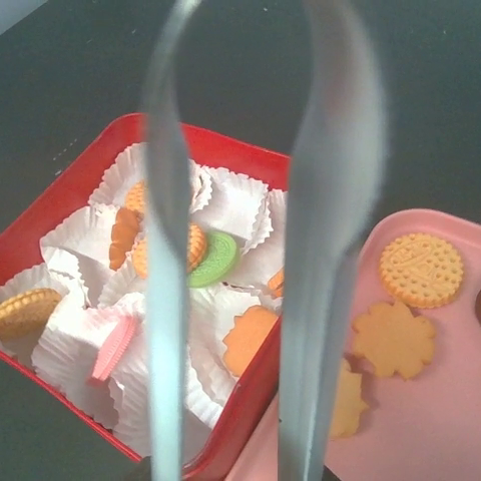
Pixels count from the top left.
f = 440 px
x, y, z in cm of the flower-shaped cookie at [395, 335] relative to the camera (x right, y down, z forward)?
(9.2, 5.0, 23.0)
